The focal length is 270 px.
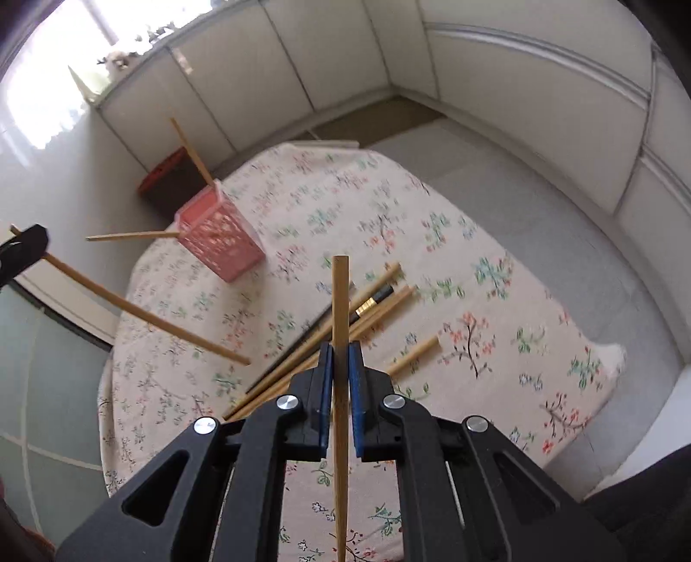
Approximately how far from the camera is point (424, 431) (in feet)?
0.212

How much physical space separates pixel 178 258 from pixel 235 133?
86.0 cm

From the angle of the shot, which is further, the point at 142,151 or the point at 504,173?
the point at 142,151

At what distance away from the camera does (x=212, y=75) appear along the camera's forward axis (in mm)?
731

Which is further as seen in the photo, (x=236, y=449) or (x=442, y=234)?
(x=442, y=234)

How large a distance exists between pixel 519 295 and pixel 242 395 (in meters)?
0.296

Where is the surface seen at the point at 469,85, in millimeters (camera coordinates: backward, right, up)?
(-586, 401, 627)

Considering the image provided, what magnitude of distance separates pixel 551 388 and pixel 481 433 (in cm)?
17.4

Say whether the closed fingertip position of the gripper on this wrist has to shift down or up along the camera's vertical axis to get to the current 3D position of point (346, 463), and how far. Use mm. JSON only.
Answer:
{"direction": "down", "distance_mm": 62}

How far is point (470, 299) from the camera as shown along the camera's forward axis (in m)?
0.228

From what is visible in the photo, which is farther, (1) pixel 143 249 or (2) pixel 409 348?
(1) pixel 143 249

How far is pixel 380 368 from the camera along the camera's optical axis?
0.225 meters

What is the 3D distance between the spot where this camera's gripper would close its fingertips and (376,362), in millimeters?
109

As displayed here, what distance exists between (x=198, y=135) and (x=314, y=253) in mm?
1052

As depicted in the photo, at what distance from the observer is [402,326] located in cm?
23.8

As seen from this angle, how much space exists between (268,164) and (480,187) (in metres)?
0.550

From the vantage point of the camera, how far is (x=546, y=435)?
142 mm

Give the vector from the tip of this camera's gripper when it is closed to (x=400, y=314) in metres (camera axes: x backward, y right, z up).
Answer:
(-0.116, 0.054, 0.010)

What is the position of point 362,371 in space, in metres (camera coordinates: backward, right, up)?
(-0.099, 0.008, -0.033)

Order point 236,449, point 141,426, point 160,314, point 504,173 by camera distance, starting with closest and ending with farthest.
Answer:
point 236,449 < point 141,426 < point 160,314 < point 504,173

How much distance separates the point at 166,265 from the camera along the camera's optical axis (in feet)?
1.434

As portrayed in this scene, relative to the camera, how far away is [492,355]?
0.642 feet

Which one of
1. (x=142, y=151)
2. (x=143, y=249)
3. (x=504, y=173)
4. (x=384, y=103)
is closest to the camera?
(x=504, y=173)

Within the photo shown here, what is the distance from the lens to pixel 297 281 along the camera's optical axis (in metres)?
0.306

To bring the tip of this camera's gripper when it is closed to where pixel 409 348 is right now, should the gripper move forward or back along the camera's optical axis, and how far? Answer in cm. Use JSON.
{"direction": "forward", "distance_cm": 9.6}

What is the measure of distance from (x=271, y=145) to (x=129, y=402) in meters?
1.178

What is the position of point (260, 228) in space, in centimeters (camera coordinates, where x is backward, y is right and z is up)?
(-38.5, -12.3, 8.8)
